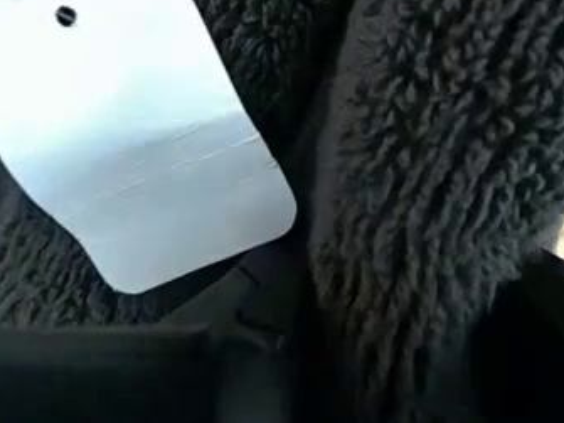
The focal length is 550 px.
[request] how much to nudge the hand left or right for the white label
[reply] left: 5.0 cm
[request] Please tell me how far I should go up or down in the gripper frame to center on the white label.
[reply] up: 3.7 cm
